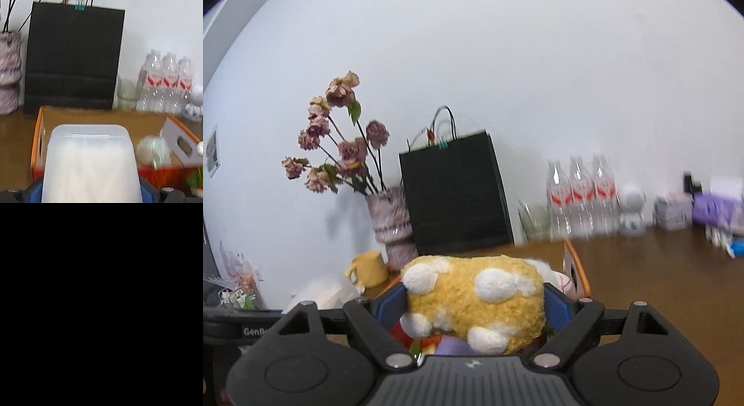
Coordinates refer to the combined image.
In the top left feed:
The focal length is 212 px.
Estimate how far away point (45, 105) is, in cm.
59.4
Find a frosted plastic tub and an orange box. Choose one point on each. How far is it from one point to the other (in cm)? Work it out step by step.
Frosted plastic tub: at (90, 179), depth: about 11.8 cm
Orange box: at (36, 148), depth: about 33.1 cm
Offset across the image: about 8.7 cm
Depth offset = 33.1 - 11.8 = 21.3 cm
Distance = sqrt(offset across the image^2 + depth offset^2) = sqrt(8.7^2 + 21.3^2) = 23.0 cm
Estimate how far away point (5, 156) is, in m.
0.419
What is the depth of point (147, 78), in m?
0.664
